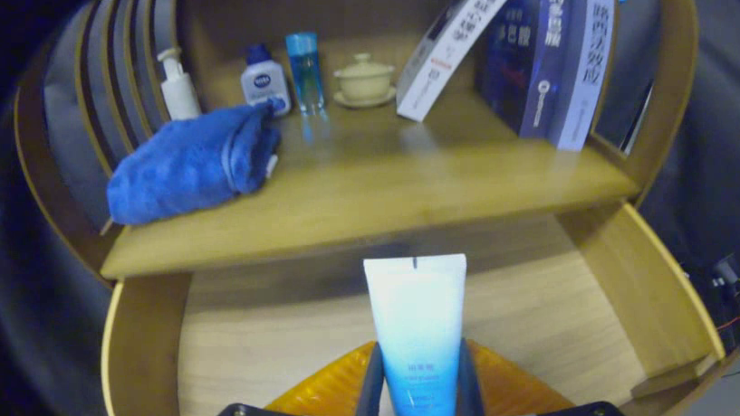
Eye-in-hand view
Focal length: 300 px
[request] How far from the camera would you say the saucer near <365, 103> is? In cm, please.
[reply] 36.9cm
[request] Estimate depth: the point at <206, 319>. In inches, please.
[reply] 11.0in
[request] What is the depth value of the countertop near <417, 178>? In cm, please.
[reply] 24.2cm
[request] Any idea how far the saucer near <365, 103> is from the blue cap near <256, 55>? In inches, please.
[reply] 7.0in
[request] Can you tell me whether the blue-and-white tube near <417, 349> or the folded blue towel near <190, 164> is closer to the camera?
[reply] the blue-and-white tube
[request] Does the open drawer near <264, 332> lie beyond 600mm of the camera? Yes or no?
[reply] no
